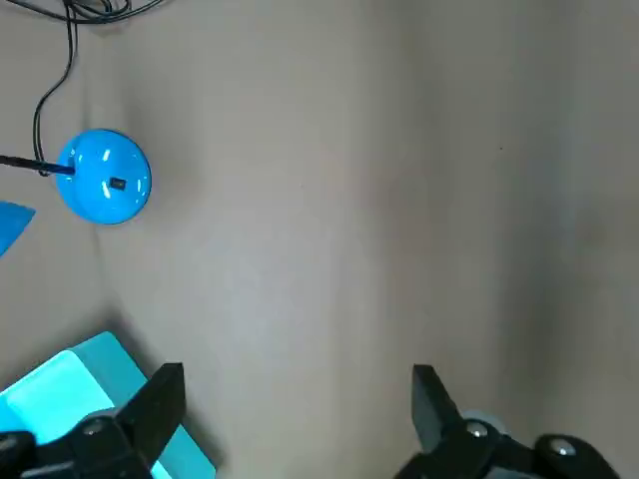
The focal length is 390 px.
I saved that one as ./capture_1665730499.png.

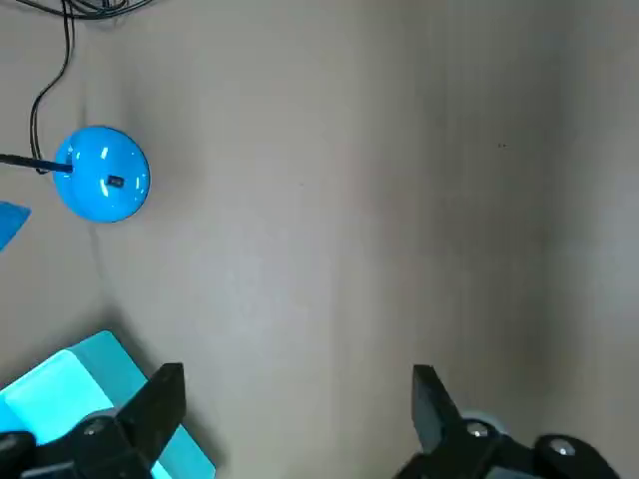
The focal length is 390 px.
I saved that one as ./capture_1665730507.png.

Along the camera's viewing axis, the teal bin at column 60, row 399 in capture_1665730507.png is 62.3 cm out.
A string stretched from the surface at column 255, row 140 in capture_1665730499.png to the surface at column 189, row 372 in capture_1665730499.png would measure 38.6 cm.
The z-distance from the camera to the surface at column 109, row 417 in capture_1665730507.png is 10.3 cm.
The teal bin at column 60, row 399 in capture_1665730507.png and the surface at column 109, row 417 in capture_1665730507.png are 66.8 cm apart.
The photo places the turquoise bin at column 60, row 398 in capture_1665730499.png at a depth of 62.5 cm.
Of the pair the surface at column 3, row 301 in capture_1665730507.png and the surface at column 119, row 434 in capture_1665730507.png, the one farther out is the surface at column 3, row 301 in capture_1665730507.png.
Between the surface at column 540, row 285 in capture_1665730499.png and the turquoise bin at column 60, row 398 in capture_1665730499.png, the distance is 78.9 cm.
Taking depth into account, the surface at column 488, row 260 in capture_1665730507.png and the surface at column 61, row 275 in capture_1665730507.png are 66.5 cm apart.
